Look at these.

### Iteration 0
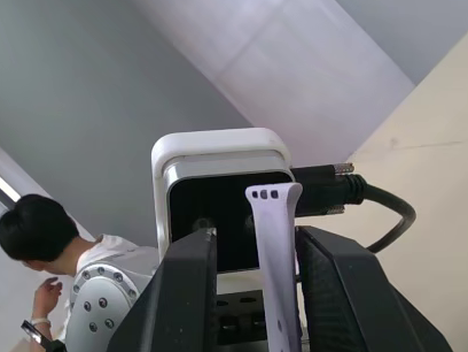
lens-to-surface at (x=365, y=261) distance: 7 centimetres
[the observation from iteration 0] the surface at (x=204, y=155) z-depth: 15 centimetres
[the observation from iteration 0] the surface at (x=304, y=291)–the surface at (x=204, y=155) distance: 7 centimetres

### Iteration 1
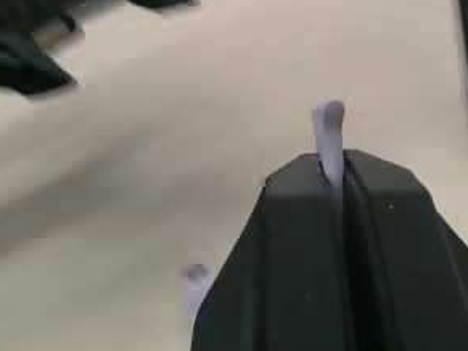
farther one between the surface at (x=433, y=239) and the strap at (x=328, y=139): the strap at (x=328, y=139)
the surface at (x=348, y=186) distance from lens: 8 centimetres
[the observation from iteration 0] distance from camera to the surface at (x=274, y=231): 10 centimetres
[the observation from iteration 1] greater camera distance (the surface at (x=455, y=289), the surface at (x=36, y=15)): the surface at (x=36, y=15)
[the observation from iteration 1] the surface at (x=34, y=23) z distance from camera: 32 centimetres
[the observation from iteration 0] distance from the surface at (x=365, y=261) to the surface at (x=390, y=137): 65 centimetres
